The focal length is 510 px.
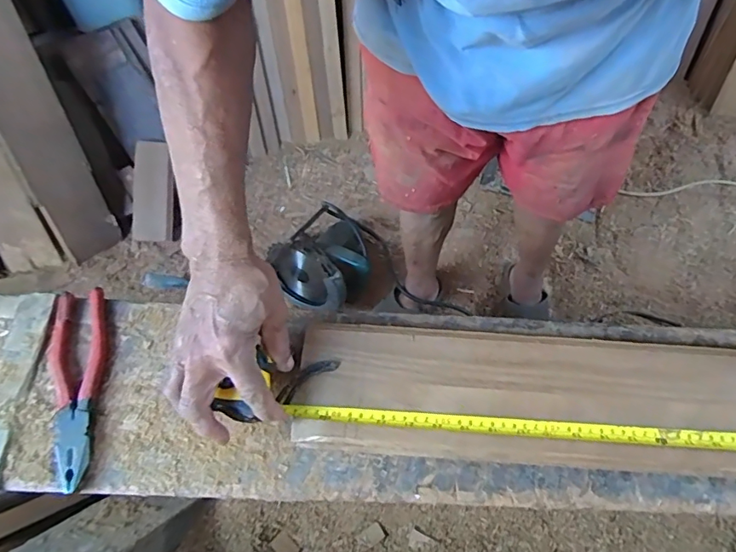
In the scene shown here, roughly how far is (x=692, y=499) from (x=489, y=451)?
0.201 m

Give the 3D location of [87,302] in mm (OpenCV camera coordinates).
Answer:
(-289, 28, 557)

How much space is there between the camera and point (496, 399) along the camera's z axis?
45.9cm

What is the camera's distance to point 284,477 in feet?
1.577

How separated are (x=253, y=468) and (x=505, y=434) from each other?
23.6 centimetres

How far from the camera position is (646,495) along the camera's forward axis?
0.451m

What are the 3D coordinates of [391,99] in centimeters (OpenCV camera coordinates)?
(3.1, -22.0, 62.8)

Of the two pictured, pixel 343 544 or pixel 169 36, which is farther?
pixel 343 544

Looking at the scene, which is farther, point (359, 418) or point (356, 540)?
point (356, 540)

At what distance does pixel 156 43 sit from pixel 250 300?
206 mm

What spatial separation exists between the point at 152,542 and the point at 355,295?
60.0cm

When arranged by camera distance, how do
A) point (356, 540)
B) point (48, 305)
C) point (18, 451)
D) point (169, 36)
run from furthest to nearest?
point (356, 540) > point (48, 305) > point (18, 451) > point (169, 36)

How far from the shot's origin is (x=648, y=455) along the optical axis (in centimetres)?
43.9

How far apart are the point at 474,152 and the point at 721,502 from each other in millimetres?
490

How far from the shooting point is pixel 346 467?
481 mm

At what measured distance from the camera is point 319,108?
1.296 m

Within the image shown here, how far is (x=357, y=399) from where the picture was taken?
1.546 feet

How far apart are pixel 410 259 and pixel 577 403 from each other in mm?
597

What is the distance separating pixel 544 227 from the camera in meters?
0.909

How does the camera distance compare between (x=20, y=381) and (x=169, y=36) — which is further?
(x=20, y=381)

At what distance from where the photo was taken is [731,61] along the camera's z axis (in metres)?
1.285

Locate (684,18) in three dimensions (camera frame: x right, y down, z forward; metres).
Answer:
(0.314, -0.256, 0.474)

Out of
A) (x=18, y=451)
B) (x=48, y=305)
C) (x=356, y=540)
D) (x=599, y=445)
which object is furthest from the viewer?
(x=356, y=540)
